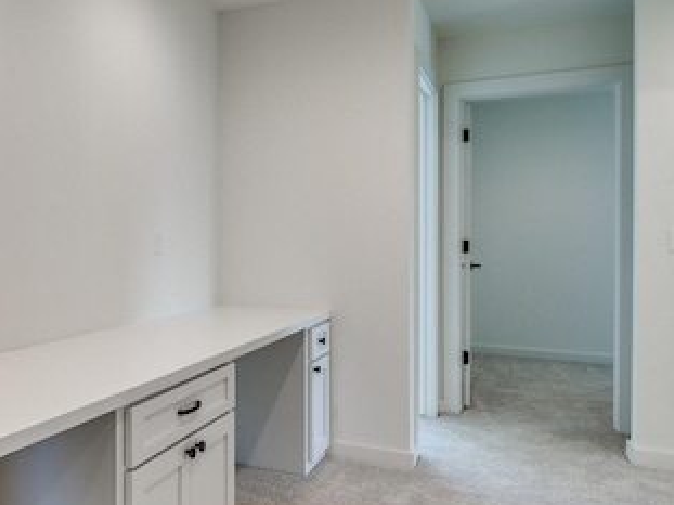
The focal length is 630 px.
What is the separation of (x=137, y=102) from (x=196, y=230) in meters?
0.78

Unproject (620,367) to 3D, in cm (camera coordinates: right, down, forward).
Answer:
(154, 65, 395)

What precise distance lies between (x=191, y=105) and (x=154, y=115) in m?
0.38

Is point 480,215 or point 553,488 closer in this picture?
point 553,488

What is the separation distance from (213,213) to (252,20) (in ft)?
3.49

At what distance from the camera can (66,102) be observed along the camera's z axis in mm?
2160

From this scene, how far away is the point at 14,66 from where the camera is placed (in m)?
1.91

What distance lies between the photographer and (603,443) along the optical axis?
3840 mm

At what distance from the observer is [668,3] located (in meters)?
3.47

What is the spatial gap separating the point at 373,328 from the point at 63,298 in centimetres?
161

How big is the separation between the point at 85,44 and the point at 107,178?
0.52 meters

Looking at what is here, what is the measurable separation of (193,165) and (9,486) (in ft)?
6.28

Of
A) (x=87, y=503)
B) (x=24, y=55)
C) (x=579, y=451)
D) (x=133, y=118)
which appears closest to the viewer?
(x=87, y=503)

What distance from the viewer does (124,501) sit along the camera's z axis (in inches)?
59.1

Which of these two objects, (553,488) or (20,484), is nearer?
(20,484)

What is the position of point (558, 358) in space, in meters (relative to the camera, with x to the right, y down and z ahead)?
(1.94, 0.98, 6.33)

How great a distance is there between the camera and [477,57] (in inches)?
168

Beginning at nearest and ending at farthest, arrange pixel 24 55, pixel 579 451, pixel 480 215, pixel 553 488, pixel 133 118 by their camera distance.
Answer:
1. pixel 24 55
2. pixel 133 118
3. pixel 553 488
4. pixel 579 451
5. pixel 480 215

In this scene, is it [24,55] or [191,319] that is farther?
[191,319]

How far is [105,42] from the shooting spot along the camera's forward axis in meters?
2.40

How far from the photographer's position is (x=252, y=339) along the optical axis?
7.47 feet

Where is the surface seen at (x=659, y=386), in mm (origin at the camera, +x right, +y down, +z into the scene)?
(1536, 668, 3509)

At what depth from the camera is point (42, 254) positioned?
6.69 ft
